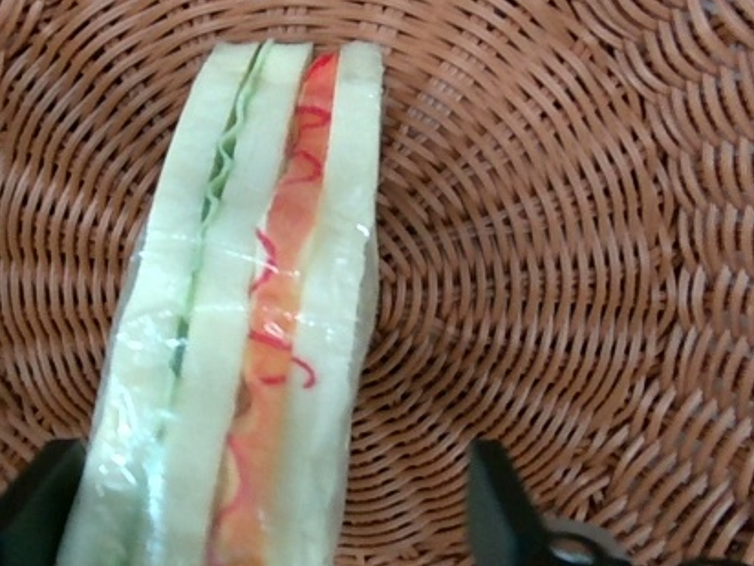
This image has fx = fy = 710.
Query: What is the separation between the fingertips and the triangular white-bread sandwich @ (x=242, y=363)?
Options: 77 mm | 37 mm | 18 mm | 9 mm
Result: 37 mm
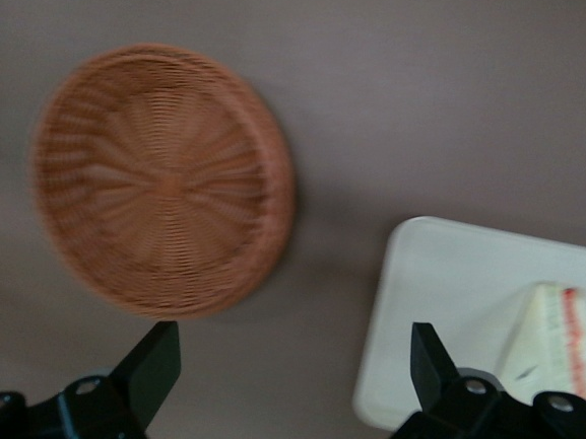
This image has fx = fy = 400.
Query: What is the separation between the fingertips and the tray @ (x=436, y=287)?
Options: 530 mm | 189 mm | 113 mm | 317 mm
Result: 317 mm
